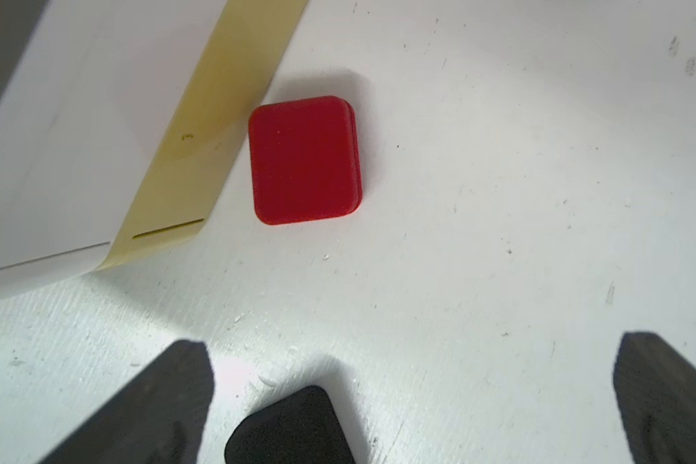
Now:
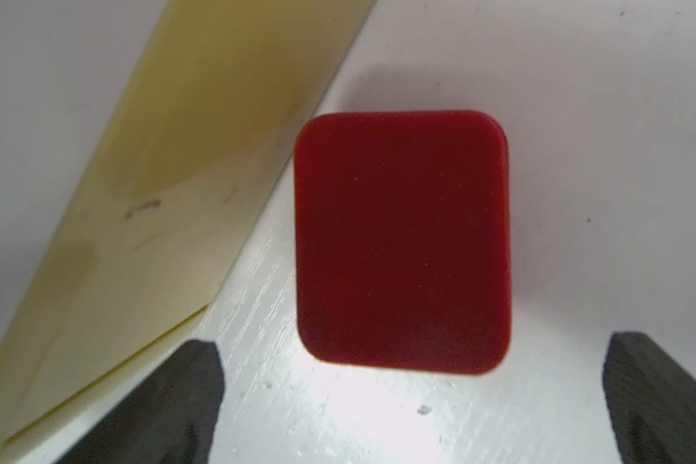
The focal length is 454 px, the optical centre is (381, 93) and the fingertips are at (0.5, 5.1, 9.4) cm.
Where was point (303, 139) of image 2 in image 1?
[252, 118]
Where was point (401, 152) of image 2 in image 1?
[295, 113]
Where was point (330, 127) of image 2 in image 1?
[265, 111]
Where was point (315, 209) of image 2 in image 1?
[257, 145]
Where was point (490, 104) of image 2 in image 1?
[342, 92]
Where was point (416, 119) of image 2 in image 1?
[301, 97]
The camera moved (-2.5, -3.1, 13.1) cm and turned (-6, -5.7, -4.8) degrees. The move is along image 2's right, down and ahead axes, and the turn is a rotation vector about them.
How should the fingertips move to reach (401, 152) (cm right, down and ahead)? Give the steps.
Same point in image 1: (295, 113)
Lens distortion: small
Without the rotation = (295, 113) rotated by (6, 5.7, 4.8) degrees = (342, 60)
Parallax in y = 60 - 152 = -92 px
Pixels from centre = 60 - 93 = -33 px
Depth = (focal length × move down - pixels from centre × move ahead) / parallax = (454 × (-3.1) - (-33) × 13.1) / (-92) = (-1407.4 - (-432.3)) / (-92) = -975.1 / (-92) = 10.6 cm
Right of the camera = (x - centre x) × depth / focal length = (401 - 381) × 10.6 / 454 = 0.5 cm
Down from the camera = (y - centre y) × depth / focal length = (152 - 93) × 10.6 / 454 = 1.4 cm
From the fingertips = (right, down, depth) - fingertips = (0.5, 1.4, 10.6) - (0.5, 5.1, 9.4) = (0.0, -3.7, 1.2) cm
Between the fingers? no
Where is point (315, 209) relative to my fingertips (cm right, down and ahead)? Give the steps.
Same point in image 1: (257, 145)
Lens distortion: small
Without the rotation = (257, 145) rotated by (6, 5.7, 4.8) degrees = (303, 88)
Parallax in y = 88 - 209 = -121 px
Pixels from centre = 88 - 93 = -5 px
Depth = (focal length × move down - pixels from centre × move ahead) / parallax = (454 × (-3.1) - (-5) × 13.1) / (-121) = (-1407.4 - (-65.5)) / (-121) = -1341.9 / (-121) = 11.1 cm
Right of the camera = (x - centre x) × depth / focal length = (315 - 381) × 11.1 / 454 = -1.6 cm
Down from the camera = (y - centre y) × depth / focal length = (209 - 93) × 11.1 / 454 = 2.8 cm
From the fingertips = (right, down, depth) - fingertips = (-1.6, 2.8, 11.1) - (0.5, 5.1, 9.4) = (-2.1, -2.3, 1.7) cm
Between the fingers? no
